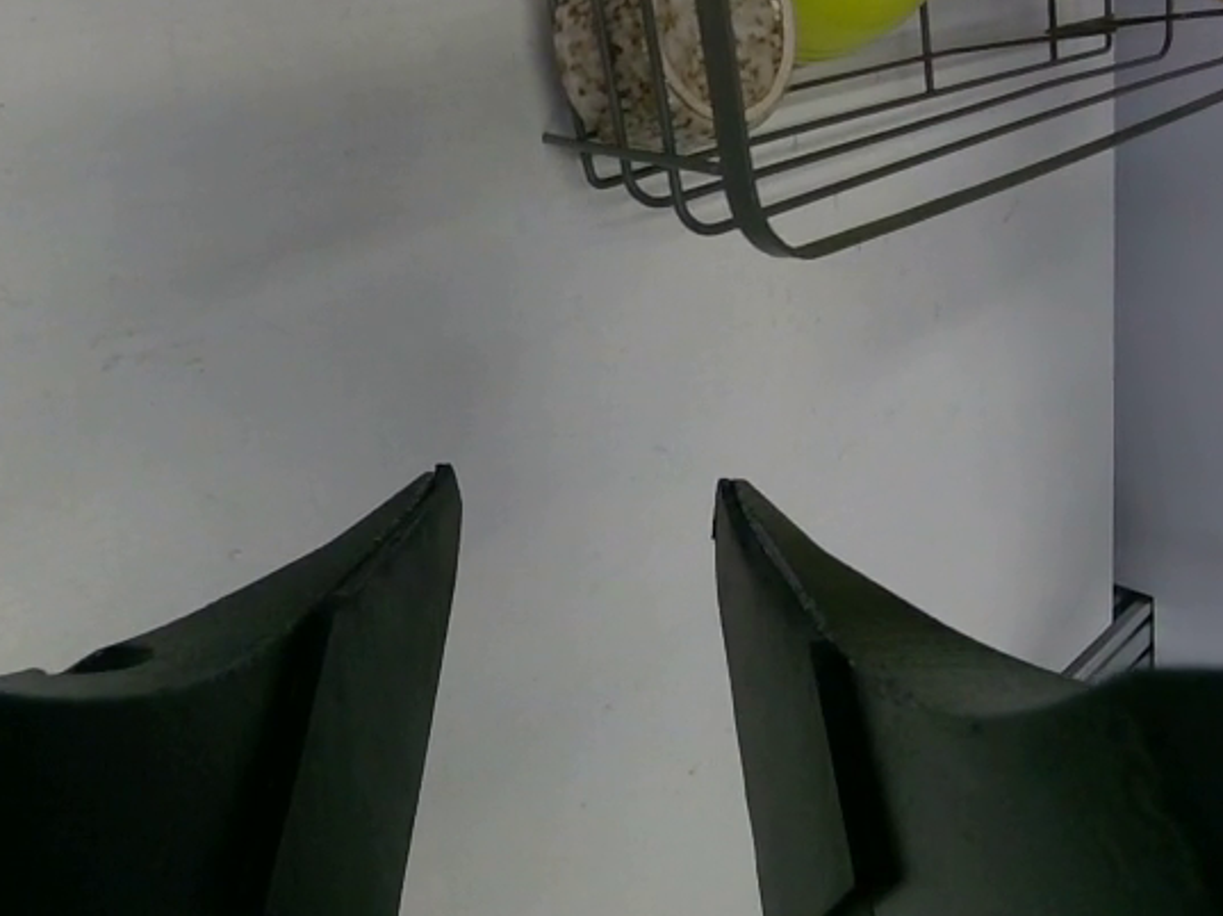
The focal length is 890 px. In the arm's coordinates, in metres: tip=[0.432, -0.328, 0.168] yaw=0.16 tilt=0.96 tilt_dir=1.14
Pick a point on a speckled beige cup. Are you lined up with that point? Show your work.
Speckled beige cup: pixel (764, 21)
Where the gripper would land if lowered straight down: (288, 389)
Offset right in the picture ≈ 0.125 m
Offset up in the picture ≈ 0.113 m
Picture right, in the arm's axes = (cos(yaw), sin(yaw)) = (cos(0.16), sin(0.16)) = (0.987, 0.159)
Picture up, in the arm's axes = (-sin(yaw), cos(yaw)) = (-0.159, 0.987)
Move = offset right × picture right + offset up × picture up = 0.125 × (0.987, 0.159) + 0.113 × (-0.159, 0.987) = (0.105, 0.131) m
Target = tip + move = (0.432, -0.328) + (0.105, 0.131) = (0.537, -0.197) m
Length of the move = √(0.105² + 0.131²) = 0.168 m
Lined up (within 0.02 m)? 0.168 ≥ 0.02, so no
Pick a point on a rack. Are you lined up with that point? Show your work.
Rack: pixel (934, 94)
Where the gripper would land if lowered straight down: (288, 389)
Offset right in the picture ≈ 0.304 m
Offset up in the picture ≈ 0.121 m
Picture right, in the arm's axes = (cos(yaw), sin(yaw)) = (cos(0.16), sin(0.16)) = (0.987, 0.159)
Picture up, in the arm's axes = (-sin(yaw), cos(yaw)) = (-0.159, 0.987)
Move = offset right × picture right + offset up × picture up = 0.304 × (0.987, 0.159) + 0.121 × (-0.159, 0.987) = (0.281, 0.168) m
Target = tip + move = (0.432, -0.328) + (0.281, 0.168) = (0.713, -0.160) m
Length of the move = √(0.281² + 0.168²) = 0.327 m
Lined up (within 0.02 m)? 0.327 ≥ 0.02, so no
